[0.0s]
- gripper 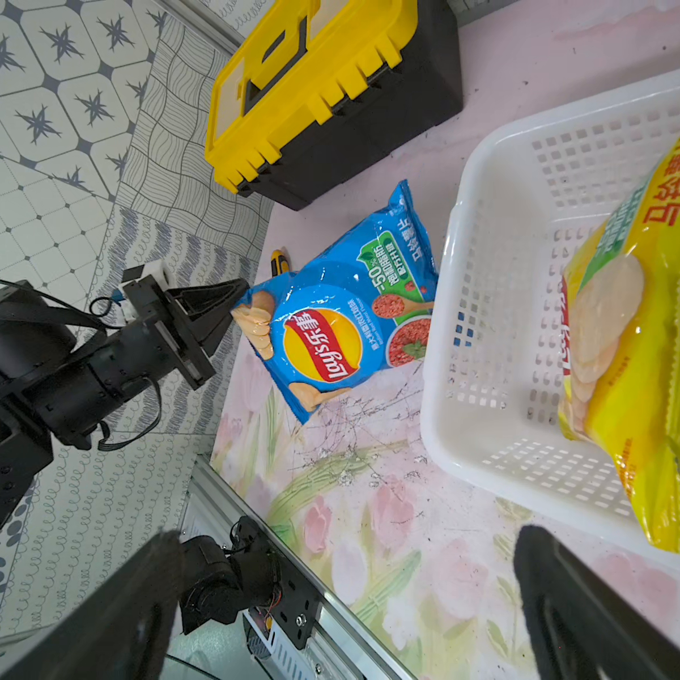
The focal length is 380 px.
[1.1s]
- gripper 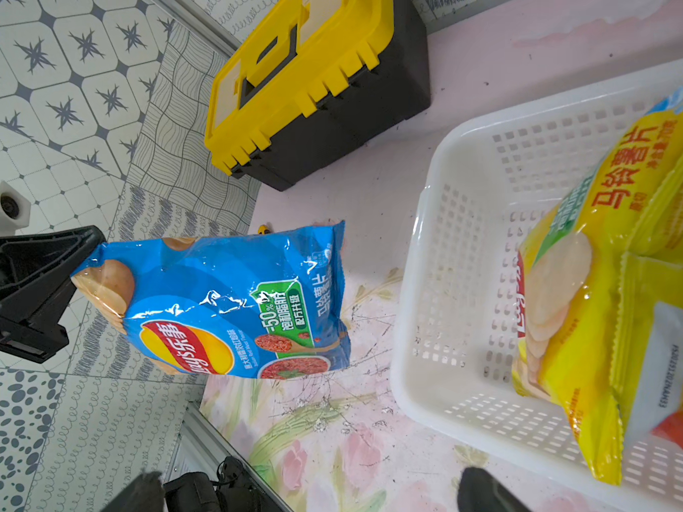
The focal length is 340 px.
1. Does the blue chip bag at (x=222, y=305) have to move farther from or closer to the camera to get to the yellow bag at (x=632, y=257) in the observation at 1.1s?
closer
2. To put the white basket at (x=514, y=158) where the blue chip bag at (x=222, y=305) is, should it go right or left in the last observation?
left
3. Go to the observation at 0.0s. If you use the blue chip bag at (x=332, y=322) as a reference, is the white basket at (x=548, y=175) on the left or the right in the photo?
right
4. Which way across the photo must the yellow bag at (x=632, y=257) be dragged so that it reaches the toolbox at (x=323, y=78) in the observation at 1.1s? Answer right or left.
left
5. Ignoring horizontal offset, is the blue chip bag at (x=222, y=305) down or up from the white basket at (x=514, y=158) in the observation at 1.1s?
down
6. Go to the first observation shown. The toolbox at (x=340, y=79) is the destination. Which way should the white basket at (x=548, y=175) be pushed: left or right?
left
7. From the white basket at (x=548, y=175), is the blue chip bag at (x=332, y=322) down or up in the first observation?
down
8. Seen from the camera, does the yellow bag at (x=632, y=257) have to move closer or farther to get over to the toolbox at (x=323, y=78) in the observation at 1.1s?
farther
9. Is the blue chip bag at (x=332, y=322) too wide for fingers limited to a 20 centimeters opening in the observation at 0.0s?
no
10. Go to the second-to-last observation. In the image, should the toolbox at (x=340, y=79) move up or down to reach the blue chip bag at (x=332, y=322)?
down
